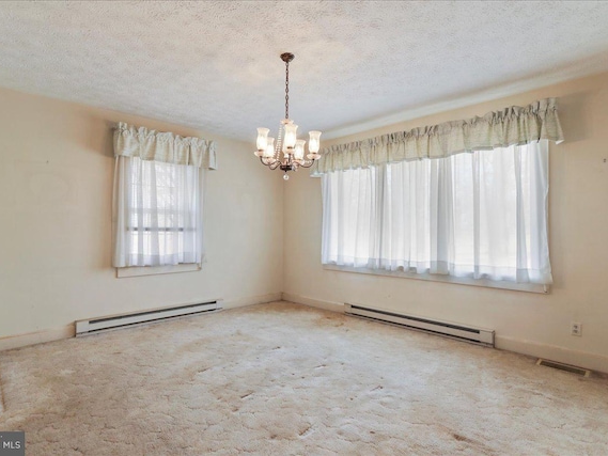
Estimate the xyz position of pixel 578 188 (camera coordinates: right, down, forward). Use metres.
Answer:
(2.43, -0.35, 3.09)

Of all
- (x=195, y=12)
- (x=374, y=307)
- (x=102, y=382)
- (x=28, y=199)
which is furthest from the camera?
(x=374, y=307)

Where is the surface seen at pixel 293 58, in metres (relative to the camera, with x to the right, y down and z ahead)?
(-0.09, -1.36, 2.70)

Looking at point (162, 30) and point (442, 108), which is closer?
point (162, 30)

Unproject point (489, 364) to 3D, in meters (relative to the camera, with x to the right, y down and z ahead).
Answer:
(1.65, 1.22, 3.07)

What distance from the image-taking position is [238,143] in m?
5.21

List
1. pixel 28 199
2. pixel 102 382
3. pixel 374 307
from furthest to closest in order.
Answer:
pixel 374 307, pixel 28 199, pixel 102 382

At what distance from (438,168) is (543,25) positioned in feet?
5.64

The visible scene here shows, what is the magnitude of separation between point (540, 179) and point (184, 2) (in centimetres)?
331

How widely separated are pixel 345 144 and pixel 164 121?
7.95 ft

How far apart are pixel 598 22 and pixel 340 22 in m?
1.70

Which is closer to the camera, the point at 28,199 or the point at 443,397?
the point at 443,397

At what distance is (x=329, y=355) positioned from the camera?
3268 mm

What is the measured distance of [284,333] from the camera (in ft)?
12.8

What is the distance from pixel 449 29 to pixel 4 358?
15.1 ft

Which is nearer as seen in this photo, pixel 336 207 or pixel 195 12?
pixel 195 12

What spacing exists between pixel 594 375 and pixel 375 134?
332cm

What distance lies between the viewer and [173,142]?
4304mm

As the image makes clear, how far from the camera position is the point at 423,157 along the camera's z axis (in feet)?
12.9

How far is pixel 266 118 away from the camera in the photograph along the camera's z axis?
4.18 metres

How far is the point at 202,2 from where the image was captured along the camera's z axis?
2.04m

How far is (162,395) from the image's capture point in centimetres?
238

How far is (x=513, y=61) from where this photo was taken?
2820 mm
